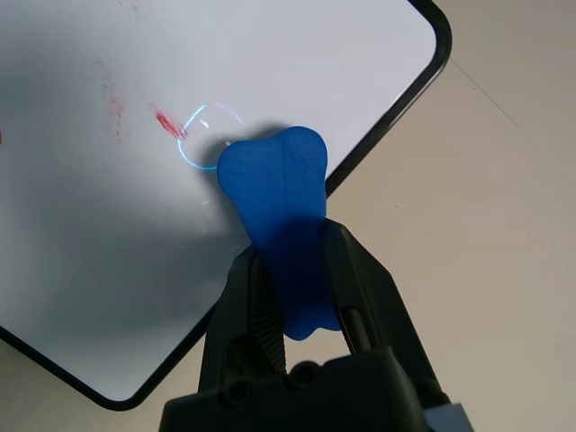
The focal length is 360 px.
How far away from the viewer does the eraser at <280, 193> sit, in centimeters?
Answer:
12 centimeters
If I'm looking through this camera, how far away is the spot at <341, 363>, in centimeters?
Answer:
6 centimeters
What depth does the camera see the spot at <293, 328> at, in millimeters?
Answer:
135 millimeters
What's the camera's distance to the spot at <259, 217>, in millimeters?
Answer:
124 millimeters
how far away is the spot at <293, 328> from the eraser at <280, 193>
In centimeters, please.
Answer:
5 centimeters
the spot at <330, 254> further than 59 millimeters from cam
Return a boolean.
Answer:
True
